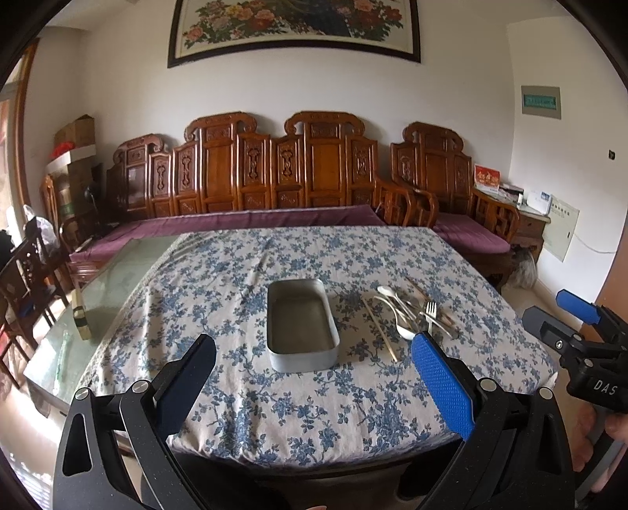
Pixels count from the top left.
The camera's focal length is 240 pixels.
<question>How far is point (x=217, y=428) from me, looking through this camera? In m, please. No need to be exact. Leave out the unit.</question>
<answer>0.3</answer>
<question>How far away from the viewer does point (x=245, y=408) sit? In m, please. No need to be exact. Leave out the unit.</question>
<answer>0.3</answer>
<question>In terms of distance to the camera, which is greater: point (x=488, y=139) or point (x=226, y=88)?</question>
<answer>point (x=488, y=139)</answer>
